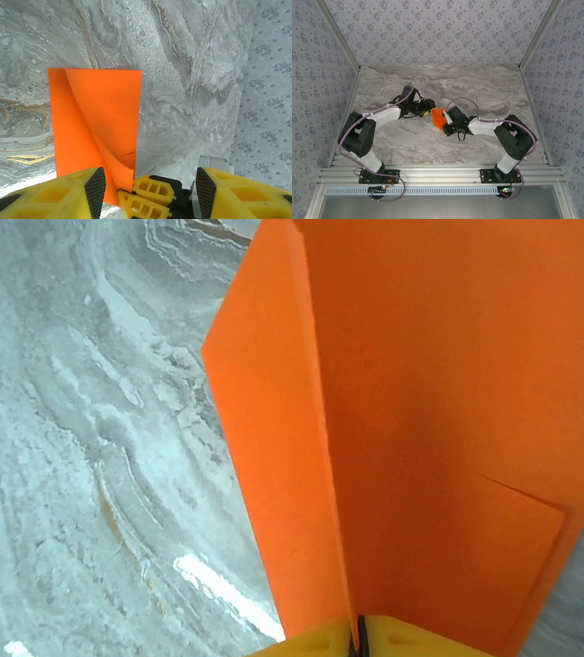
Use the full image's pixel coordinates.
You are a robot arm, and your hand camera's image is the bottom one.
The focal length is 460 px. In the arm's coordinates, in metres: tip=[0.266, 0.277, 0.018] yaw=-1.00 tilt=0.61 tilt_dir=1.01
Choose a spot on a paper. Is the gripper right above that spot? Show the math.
Paper: at (447, 363)
Where the gripper would land: (363, 636)
Error right in the picture: about 0.020 m
Error up in the picture: about 0.056 m
Picture right, in the arm's axes = (cos(yaw), sin(yaw)) = (cos(-1.00), sin(-1.00)) = (0.540, -0.841)
Picture up, in the arm's axes = (-sin(yaw), cos(yaw)) = (0.841, 0.540)
Move = error right * picture right + error up * picture up = 0.020 * (0.540, -0.841) + 0.056 * (0.841, 0.540) = (0.058, 0.013) m
Target = tip + move = (0.266, 0.277) + (0.058, 0.013) = (0.324, 0.290) m
Length of the move = sqrt(0.058^2 + 0.013^2) = 0.059 m
Lined up (within 0.02 m)? 0.059 >= 0.02, so no
